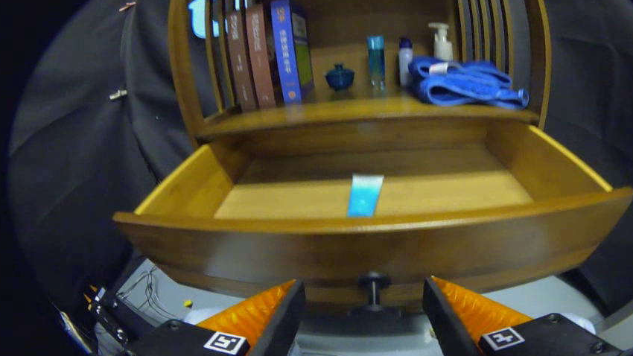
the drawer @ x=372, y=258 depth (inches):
6
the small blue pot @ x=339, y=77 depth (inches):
19
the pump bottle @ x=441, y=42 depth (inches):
16
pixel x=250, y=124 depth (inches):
14
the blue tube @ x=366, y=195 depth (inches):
13
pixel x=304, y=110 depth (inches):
15
